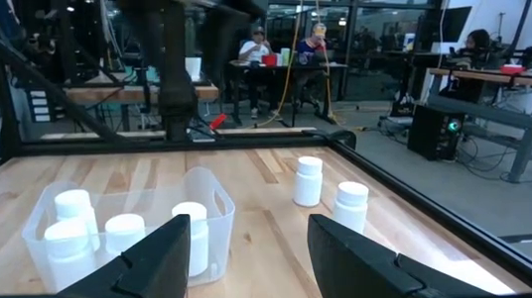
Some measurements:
Please estimate how far the round cap at (351,197) lies ahead of the gripper tips along its pointing axis. (Unit: millimetres) Number only.
Answer: 264
how much distance between gripper fingers and the bottle at (308,189)
(Unit: millimetres) Number only.
Answer: 407
Tell me the sideways offset of the round cap at (351,197) relative to the end effector. (Unit: millimetres)
Answer: right by 144
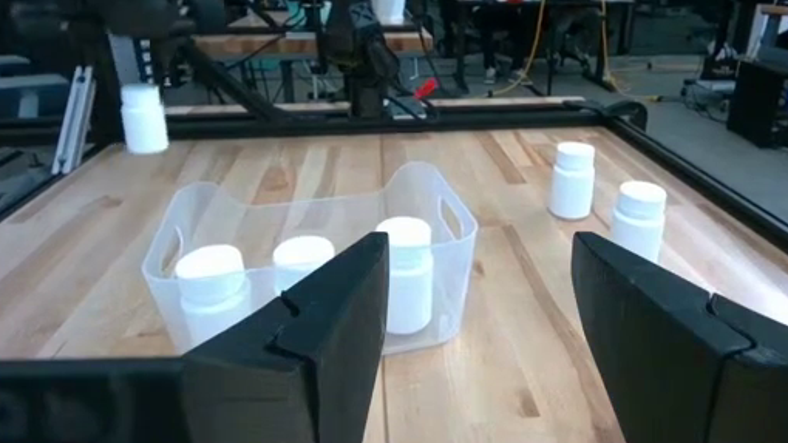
Please estimate how far the bottle at (572,192) lies ahead of the gripper tips along its pointing axis. (Unit: millimetres) Number only.
Answer: 365
how much distance between gripper fingers and the round cap at (640,193)
(Unit: millimetres) Number only.
Answer: 323
Tell me the sideways offset of the bottle at (572,192) relative to the end effector. (Unit: millimetres)
Answer: right by 118
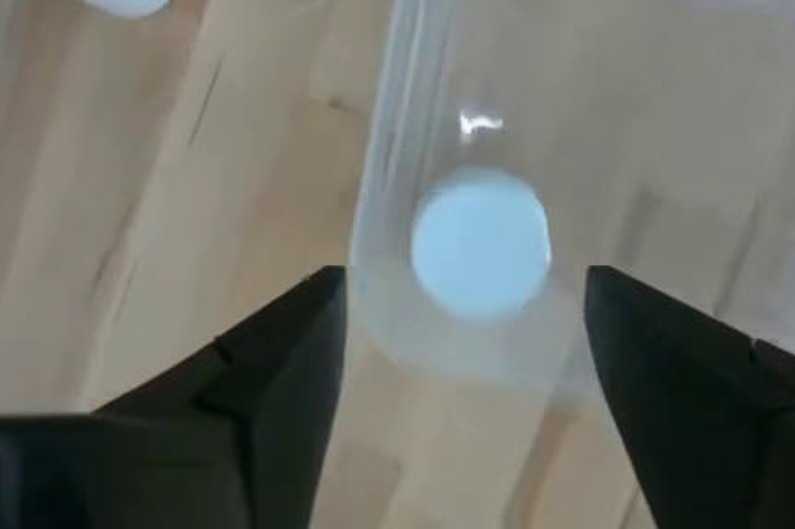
Please estimate how far the round cap at (482,253) lies ahead of the gripper tips along its pointing axis. (Unit: millimetres) Number only.
Answer: 42
Tell me the sideways offset of the round cap at (482,253) relative to the end effector. (Unit: millimetres)
Answer: right by 5
